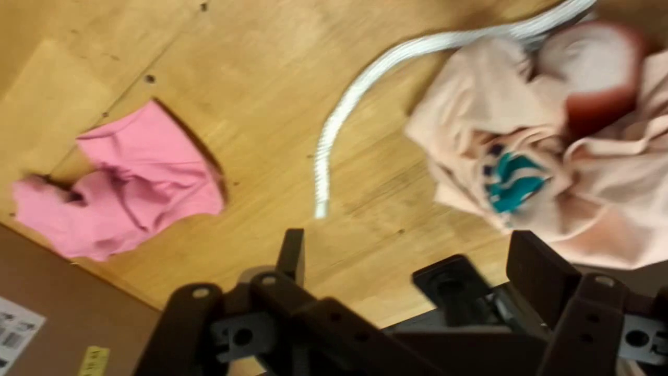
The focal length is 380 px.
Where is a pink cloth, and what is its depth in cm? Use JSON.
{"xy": [152, 186], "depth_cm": 42.9}
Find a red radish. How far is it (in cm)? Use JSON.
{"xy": [592, 54], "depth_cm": 26.1}
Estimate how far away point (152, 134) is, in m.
0.39
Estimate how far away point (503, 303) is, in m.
1.70
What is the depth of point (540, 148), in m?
0.29
